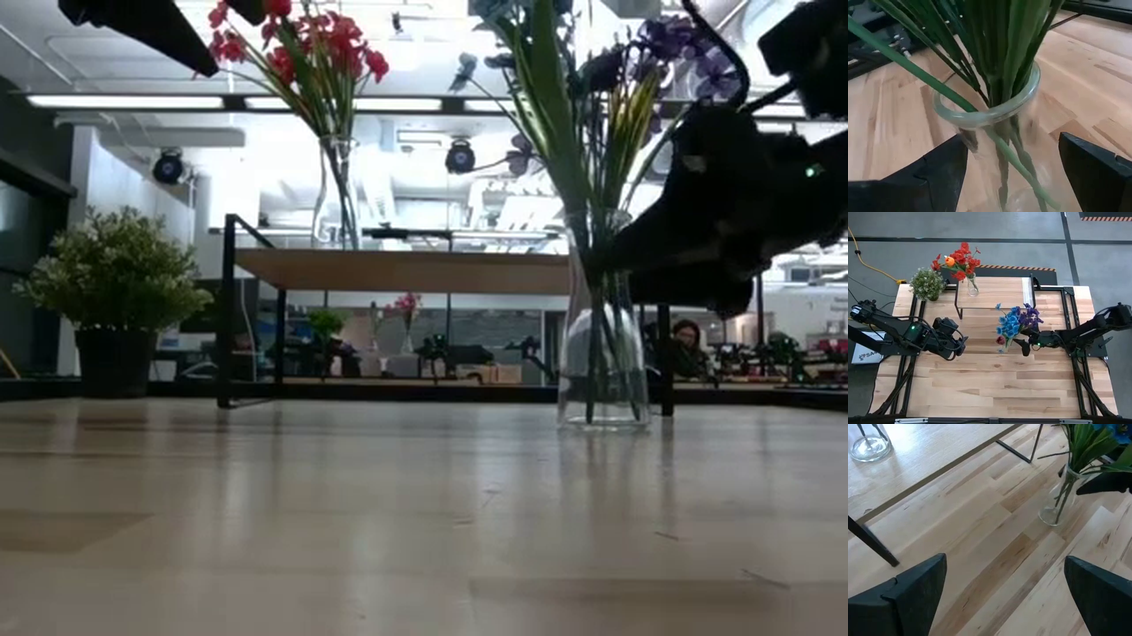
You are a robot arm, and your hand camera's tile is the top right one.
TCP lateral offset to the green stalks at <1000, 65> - left: 1 cm
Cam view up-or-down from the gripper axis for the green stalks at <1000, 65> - up
